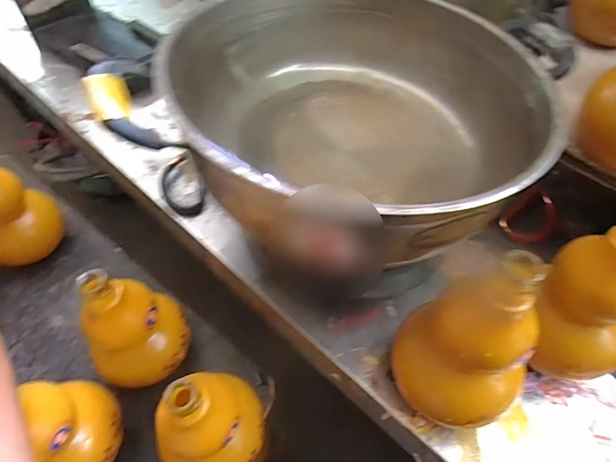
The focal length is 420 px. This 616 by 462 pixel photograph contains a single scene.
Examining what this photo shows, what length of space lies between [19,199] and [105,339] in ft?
0.810

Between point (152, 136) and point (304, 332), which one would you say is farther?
point (304, 332)

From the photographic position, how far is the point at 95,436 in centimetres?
41.6

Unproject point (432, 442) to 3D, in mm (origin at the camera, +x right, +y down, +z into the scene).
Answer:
(104, 177, 350)

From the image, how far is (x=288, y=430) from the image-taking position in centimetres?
89.9

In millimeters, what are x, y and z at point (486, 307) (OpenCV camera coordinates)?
(113, 48, 263)

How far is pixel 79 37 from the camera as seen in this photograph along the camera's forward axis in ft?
2.234

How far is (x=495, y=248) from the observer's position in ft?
1.566

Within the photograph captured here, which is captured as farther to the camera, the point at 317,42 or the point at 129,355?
the point at 317,42

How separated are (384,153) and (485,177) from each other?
0.310 feet

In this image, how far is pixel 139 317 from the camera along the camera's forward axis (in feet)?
1.354

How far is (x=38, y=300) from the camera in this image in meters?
0.557

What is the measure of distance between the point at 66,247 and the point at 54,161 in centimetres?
58.4

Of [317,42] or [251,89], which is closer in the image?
[251,89]

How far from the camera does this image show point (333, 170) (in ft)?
1.357

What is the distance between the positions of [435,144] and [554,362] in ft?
0.719

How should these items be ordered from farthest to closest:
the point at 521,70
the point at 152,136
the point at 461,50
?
the point at 461,50 → the point at 521,70 → the point at 152,136

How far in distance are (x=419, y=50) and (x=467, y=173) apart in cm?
16.6

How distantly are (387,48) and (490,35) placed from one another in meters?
0.122

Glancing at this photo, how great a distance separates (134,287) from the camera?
40.7 cm

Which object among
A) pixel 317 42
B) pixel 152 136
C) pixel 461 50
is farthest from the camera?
pixel 317 42

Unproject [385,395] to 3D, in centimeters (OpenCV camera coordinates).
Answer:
(6.8, 14.5, 37.0)

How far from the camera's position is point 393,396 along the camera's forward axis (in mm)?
369
